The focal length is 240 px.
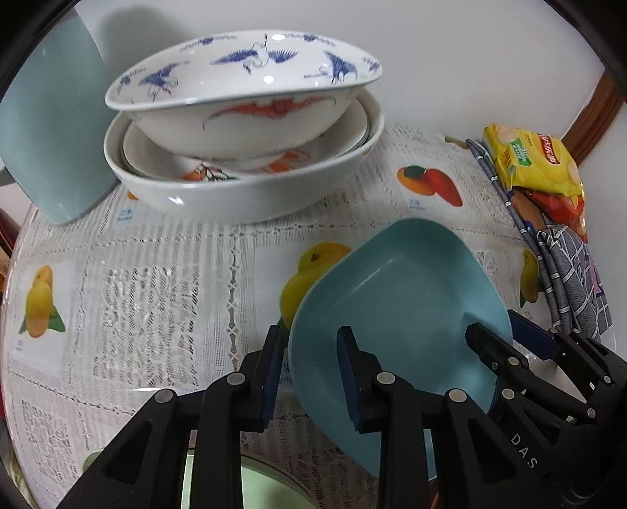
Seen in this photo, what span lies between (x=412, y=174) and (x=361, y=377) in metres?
0.207

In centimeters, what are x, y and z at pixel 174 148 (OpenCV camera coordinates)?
(-7.0, -6.5, 10.0)

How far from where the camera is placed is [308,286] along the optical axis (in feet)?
0.444

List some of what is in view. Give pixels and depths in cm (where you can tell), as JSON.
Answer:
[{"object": "pale green plate", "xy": [270, 489]}, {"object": "teal square plate", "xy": [400, 297], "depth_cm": 14.1}, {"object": "blue-crane bowl", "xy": [243, 97], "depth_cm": 7.1}, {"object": "teal jug", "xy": [51, 137]}]

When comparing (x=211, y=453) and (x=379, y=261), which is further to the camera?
(x=379, y=261)

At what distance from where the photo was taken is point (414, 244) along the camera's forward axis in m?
0.143

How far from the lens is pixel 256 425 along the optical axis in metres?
0.063

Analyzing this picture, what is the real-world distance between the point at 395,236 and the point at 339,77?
131mm

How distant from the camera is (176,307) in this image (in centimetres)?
12.8

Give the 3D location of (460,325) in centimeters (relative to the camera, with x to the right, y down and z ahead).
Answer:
(10.6, 3.7, 14.3)

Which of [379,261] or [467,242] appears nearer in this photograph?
[379,261]

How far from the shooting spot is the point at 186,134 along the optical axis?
0.286 feet

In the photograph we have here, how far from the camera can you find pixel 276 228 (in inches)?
6.28

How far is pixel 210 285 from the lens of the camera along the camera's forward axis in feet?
0.448

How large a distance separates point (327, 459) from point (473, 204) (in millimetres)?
272

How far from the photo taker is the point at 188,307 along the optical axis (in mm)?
129

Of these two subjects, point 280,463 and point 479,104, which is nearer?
point 280,463

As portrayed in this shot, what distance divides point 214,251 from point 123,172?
78mm
